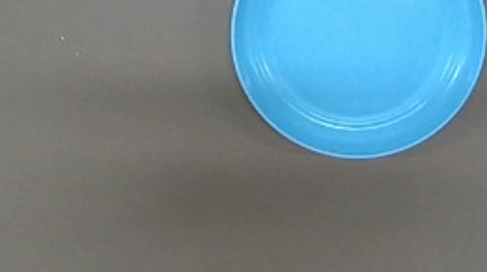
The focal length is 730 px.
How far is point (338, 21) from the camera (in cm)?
57.7
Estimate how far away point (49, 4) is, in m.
0.590
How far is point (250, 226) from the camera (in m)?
0.614
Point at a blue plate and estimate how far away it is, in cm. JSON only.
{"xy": [357, 21], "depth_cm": 57.7}
